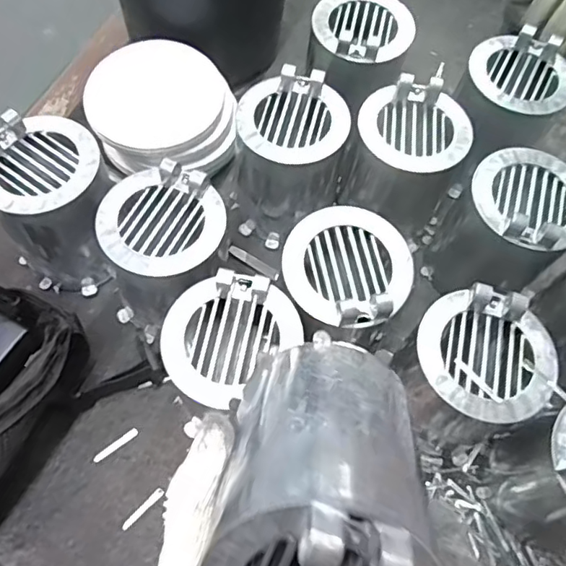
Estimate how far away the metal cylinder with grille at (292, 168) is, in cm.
46.4
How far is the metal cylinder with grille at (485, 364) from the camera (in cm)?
38.3
